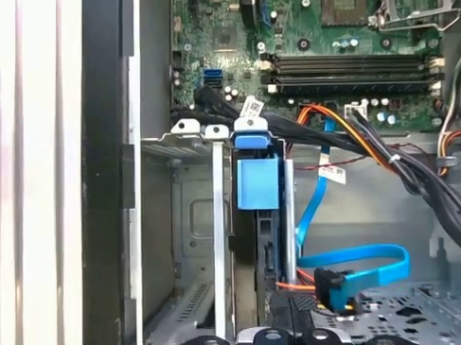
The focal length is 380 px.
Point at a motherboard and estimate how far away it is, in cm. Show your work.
Pixel: (290, 20)
Edges: (173, 30), (440, 33)
Size in the image = √((440 − 173)² + (33 − 30)²) = 267 px
Actual size ≈ 24.3 cm
Distance from the camera = focal length × actual size ÷ size in the image = 380 × 24.3 ÷ 267 = 34.6 cm
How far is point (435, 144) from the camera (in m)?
0.34
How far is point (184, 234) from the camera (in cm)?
34.8
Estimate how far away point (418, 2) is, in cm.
34.1
